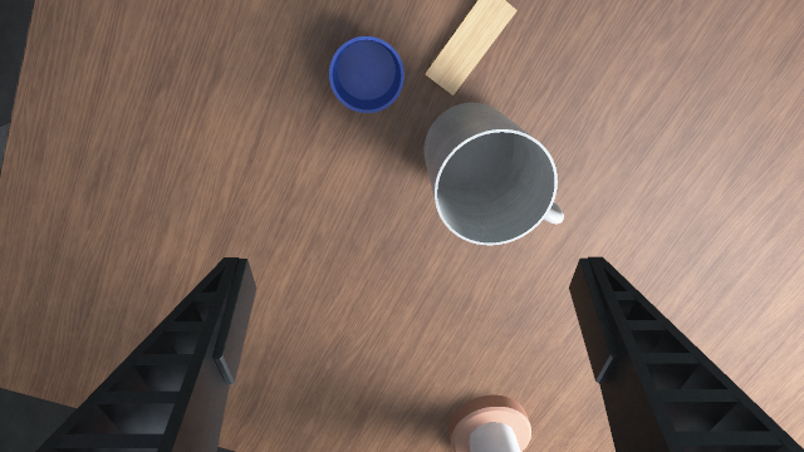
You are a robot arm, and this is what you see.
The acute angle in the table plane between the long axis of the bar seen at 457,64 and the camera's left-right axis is 54°.
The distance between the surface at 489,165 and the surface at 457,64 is 3.6 inches.
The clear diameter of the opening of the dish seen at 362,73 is 2.0 inches.
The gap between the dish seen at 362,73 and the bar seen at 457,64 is 0.8 inches.
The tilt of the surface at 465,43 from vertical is 90°.
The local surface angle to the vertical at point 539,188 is 2°.
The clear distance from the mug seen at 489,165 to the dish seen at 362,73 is 1.6 inches.
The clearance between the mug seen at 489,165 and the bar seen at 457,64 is 0.4 inches.
